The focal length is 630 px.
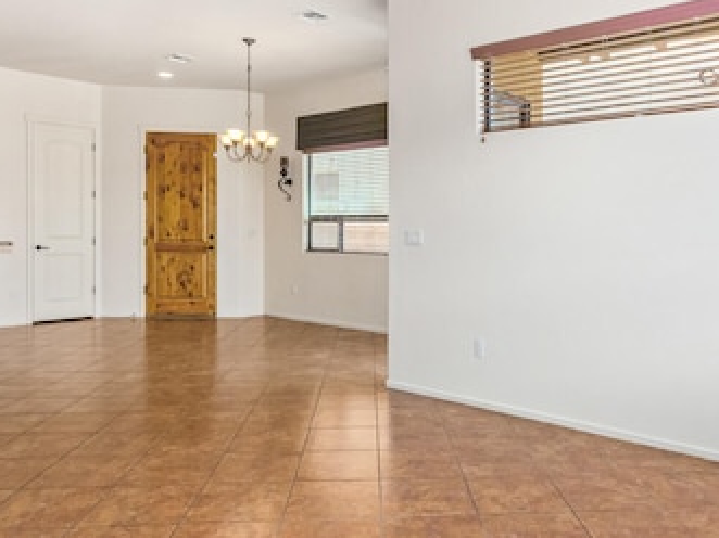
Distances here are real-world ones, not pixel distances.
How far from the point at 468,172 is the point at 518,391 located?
137 cm

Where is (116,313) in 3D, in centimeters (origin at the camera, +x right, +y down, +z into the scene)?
(-285, 51, 803)

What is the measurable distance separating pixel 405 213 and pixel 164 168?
4636 mm

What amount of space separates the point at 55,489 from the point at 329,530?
1282 millimetres

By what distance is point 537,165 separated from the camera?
3.50 meters

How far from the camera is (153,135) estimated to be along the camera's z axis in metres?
7.92

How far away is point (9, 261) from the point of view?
7.37m

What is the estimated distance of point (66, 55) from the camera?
256 inches

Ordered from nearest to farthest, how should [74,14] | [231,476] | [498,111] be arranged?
[231,476] < [498,111] < [74,14]

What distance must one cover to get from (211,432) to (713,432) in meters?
2.61

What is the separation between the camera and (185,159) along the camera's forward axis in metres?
7.94

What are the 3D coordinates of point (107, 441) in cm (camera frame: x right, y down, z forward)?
(-129, 89, 354)

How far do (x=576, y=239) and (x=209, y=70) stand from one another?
4.97 meters

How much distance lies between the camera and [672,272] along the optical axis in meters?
2.98

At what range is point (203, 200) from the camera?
796cm

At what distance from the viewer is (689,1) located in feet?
9.37

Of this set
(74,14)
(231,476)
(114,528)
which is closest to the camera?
(114,528)

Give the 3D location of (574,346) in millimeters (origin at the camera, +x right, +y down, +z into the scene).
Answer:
(1211, 429, 3411)

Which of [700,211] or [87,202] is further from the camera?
[87,202]

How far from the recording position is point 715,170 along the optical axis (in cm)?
280

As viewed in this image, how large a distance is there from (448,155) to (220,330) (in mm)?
3981

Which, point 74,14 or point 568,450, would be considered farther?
point 74,14

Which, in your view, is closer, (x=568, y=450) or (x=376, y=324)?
(x=568, y=450)
